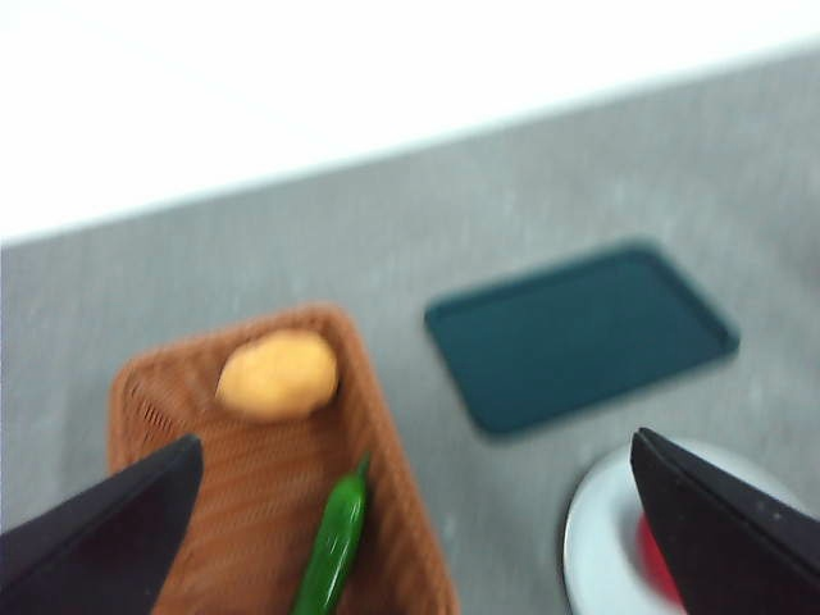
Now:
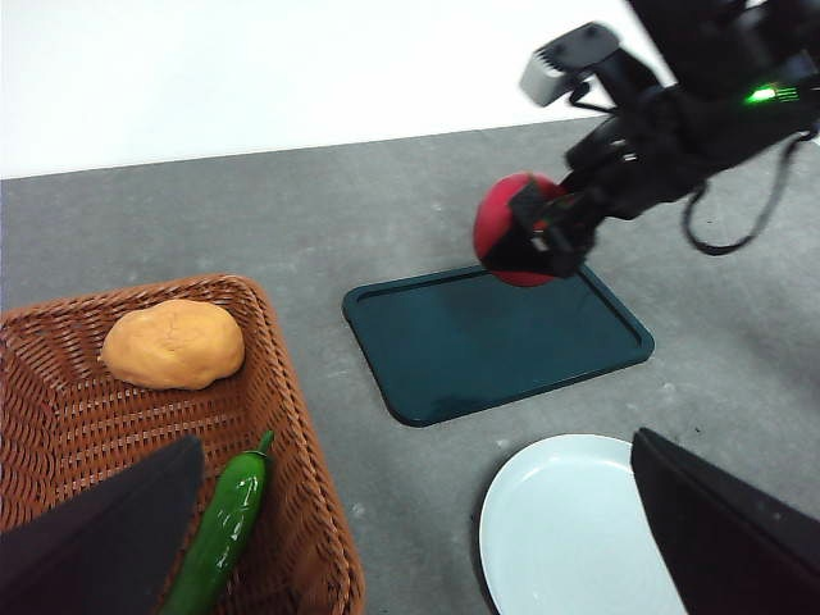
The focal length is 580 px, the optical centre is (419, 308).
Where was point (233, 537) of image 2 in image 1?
[341, 559]
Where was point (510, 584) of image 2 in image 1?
[597, 594]
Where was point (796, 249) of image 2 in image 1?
out of view
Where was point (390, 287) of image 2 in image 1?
[468, 297]
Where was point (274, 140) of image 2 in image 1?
[349, 150]
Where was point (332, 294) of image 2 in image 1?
[414, 306]
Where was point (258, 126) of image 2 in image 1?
[332, 140]
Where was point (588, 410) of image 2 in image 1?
[672, 414]
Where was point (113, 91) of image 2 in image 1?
[201, 128]
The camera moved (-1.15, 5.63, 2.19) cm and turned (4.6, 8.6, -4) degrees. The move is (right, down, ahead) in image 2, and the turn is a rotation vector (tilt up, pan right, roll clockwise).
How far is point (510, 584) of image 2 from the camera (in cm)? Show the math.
Same point in image 1: (597, 594)
Lens distortion: small
With the camera's turn undone = (597, 594) rotated by (-4.6, -8.6, 4) degrees = (489, 653)
Shift in y = 653 - 584 = 69 px
Pixels from centre = 653 - 308 = 345 px
Depth = (focal length * move down - pixels from centre * move ahead) / shift = (580 * 5.63 - 345 * 2.19) / 69 = (3265.4 - 755.55) / 69 = 2509.85 / 69 = 36.4 cm
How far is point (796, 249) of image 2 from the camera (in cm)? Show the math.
Same point in image 1: out of view, so can't triangulate
Depth by eye ≈ 72.0 cm
